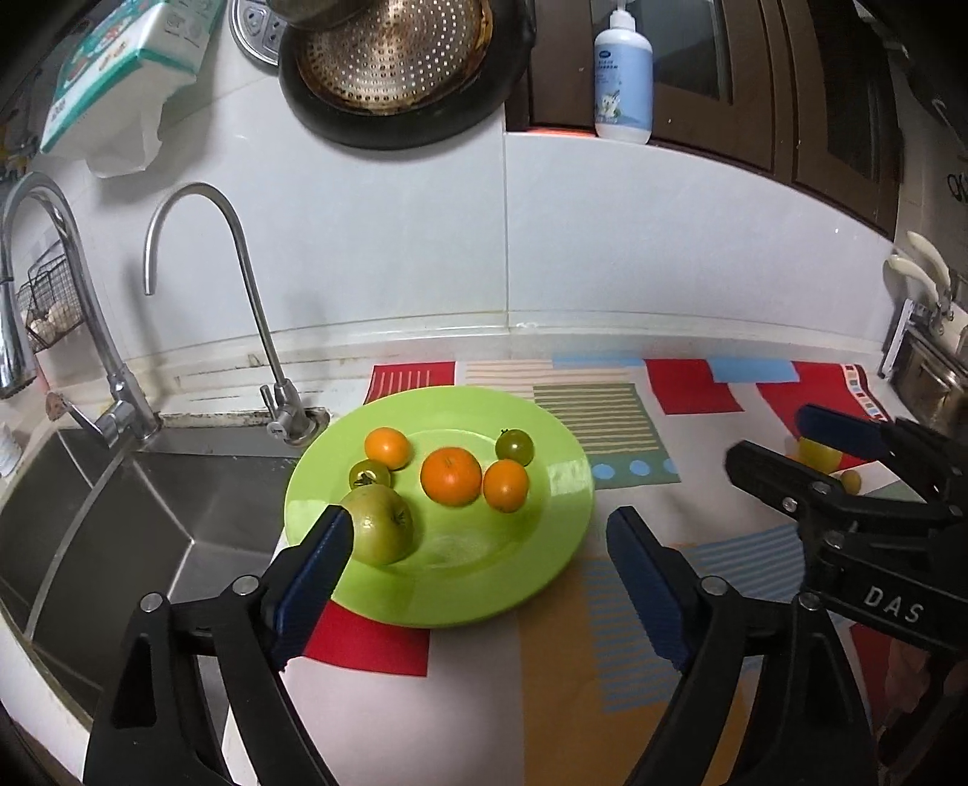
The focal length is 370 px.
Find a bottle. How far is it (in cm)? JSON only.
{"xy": [616, 121], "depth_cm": 25.9}
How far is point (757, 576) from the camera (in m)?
0.182
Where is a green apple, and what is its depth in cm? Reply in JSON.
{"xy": [381, 517], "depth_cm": 19.4}
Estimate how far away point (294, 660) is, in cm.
15.2
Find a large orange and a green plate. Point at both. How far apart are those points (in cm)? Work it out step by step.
Large orange: pixel (452, 470), depth ~ 23.7 cm
Green plate: pixel (478, 560), depth ~ 21.4 cm
Offset in the image plane ~ 5.6 cm
Depth offset = 23.7 - 21.4 = 2.3 cm
Straight-line distance = sqrt(offset in the image plane**2 + depth offset**2) = sqrt(5.6**2 + 2.3**2) = 6.1 cm
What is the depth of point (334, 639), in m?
0.170
